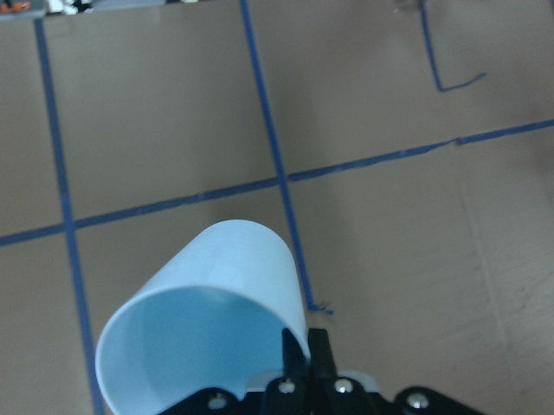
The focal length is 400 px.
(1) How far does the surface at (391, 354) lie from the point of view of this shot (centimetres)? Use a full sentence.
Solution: The range from the camera to the surface at (391, 354) is 47.1 centimetres.
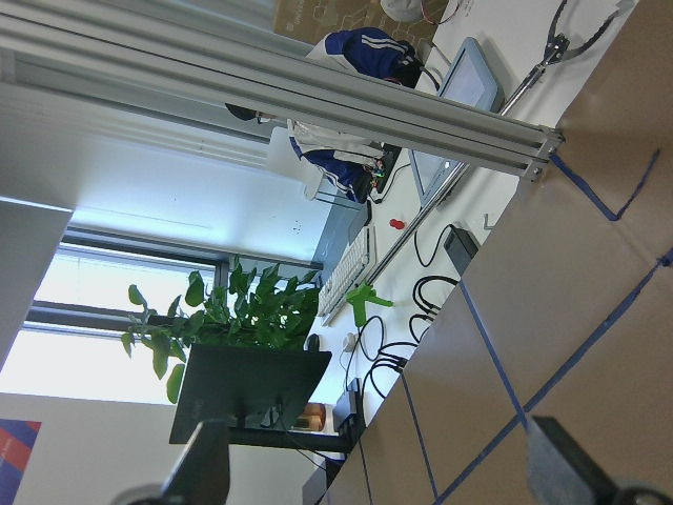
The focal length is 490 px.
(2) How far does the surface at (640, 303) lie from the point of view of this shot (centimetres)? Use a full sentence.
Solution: The range from the camera to the surface at (640, 303) is 46.5 centimetres.
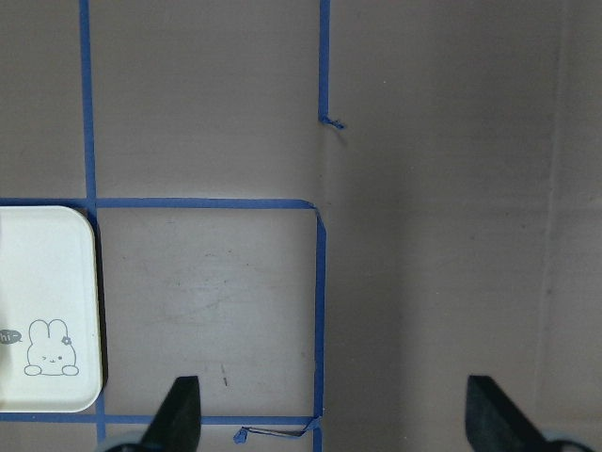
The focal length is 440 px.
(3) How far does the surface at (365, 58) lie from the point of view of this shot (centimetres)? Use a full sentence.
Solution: The range from the camera to the surface at (365, 58) is 43.8 centimetres.
